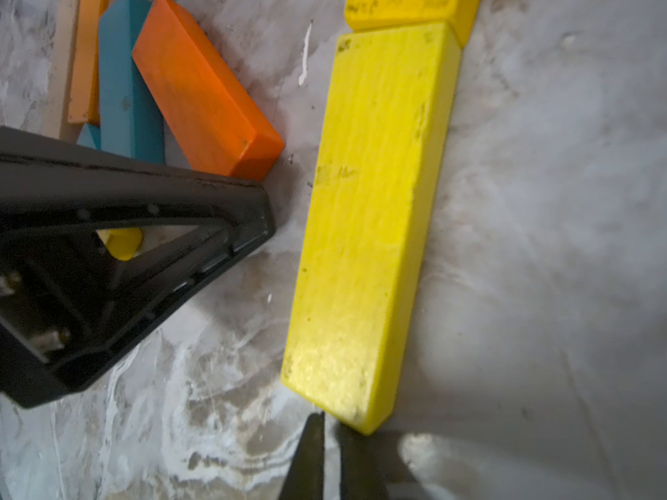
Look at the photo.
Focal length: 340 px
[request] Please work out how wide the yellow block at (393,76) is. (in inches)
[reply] 1.2 inches
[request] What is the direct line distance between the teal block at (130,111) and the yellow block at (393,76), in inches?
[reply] 4.9 inches
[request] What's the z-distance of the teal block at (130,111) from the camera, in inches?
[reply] 5.8 inches
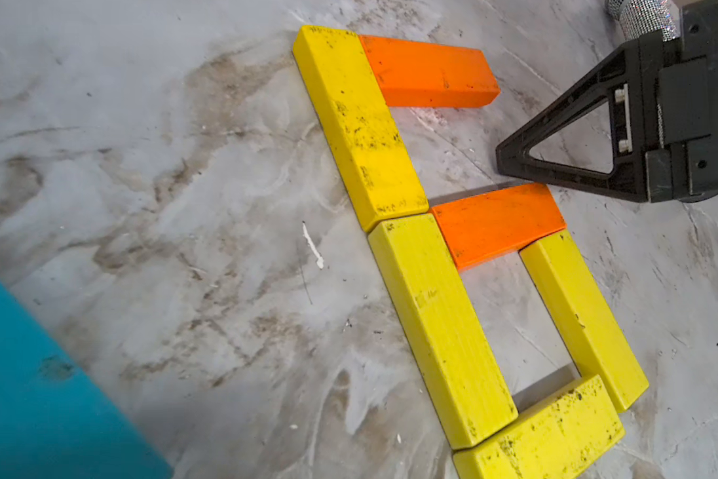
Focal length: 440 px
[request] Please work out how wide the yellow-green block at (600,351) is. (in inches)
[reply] 1.2 inches
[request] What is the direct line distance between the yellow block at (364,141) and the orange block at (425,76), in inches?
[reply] 2.5 inches
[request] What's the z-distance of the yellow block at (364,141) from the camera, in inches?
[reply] 7.4 inches
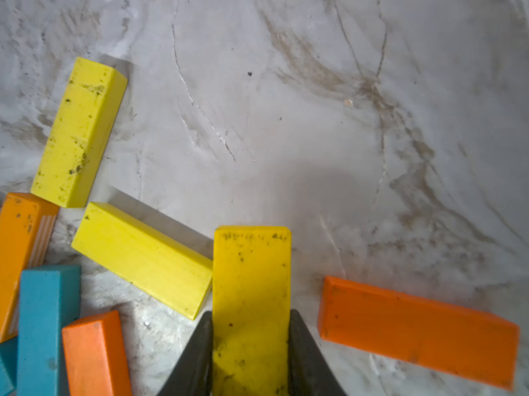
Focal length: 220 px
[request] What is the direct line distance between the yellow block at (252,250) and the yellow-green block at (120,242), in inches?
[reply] 3.7 inches
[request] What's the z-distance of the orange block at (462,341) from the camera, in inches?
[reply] 4.3 inches
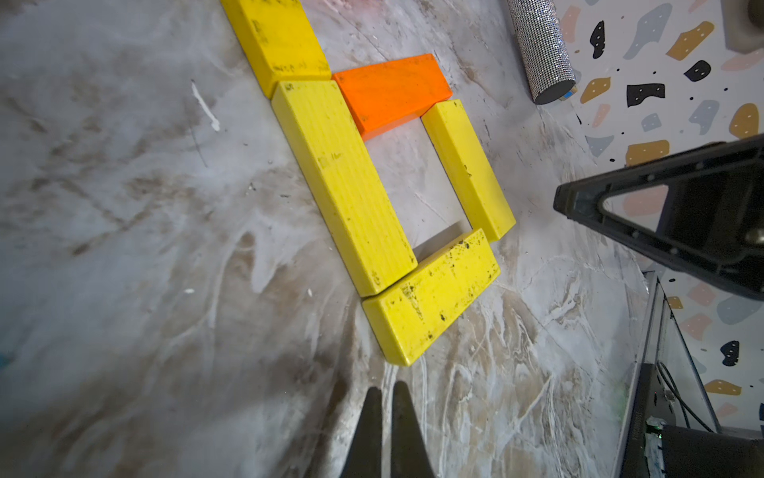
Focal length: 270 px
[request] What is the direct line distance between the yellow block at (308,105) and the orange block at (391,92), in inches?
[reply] 2.1 inches
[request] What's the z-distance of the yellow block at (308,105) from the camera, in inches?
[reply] 4.3 inches
